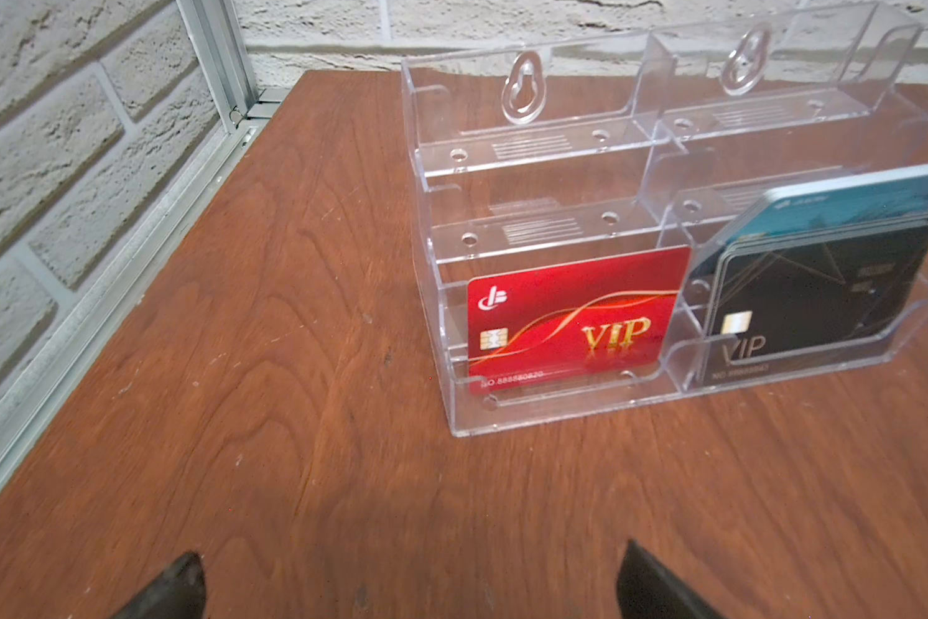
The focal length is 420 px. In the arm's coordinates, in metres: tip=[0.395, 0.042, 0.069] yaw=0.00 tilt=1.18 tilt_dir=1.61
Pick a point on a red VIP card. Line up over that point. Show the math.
Red VIP card: at (580, 318)
Where the gripper would land: (421, 618)
Offset right in the image ≈ 0.066 m
Offset up in the image ≈ 0.086 m
Image right, in the arm's axes = (cos(yaw), sin(yaw)) = (cos(0.00), sin(0.00)) = (1.000, 0.000)
Image up, in the arm's axes = (-sin(yaw), cos(yaw)) = (0.000, 1.000)
Move = offset right * image right + offset up * image up = 0.066 * (1.000, 0.000) + 0.086 * (0.000, 1.000) = (0.066, 0.086) m
Goal = tip + move = (0.395, 0.042) + (0.066, 0.086) = (0.461, 0.128) m
Distance to move = sqrt(0.066^2 + 0.086^2) = 0.108 m
Lined up before the move (within 0.02 m)? 0.108 >= 0.02, so no
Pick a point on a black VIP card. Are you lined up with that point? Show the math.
Black VIP card: at (807, 289)
Where the gripper would land: (421, 618)
Offset right in the image ≈ 0.152 m
Offset up in the image ≈ 0.090 m
Image right, in the arm's axes = (cos(yaw), sin(yaw)) = (cos(0.00), sin(0.00)) = (1.000, 0.000)
Image up, in the arm's axes = (-sin(yaw), cos(yaw)) = (0.000, 1.000)
Move = offset right * image right + offset up * image up = 0.152 * (1.000, 0.000) + 0.090 * (0.000, 1.000) = (0.152, 0.090) m
Goal = tip + move = (0.395, 0.042) + (0.152, 0.090) = (0.547, 0.132) m
Distance to move = sqrt(0.152^2 + 0.090^2) = 0.177 m
Lined up (within 0.02 m)? 0.177 >= 0.02, so no
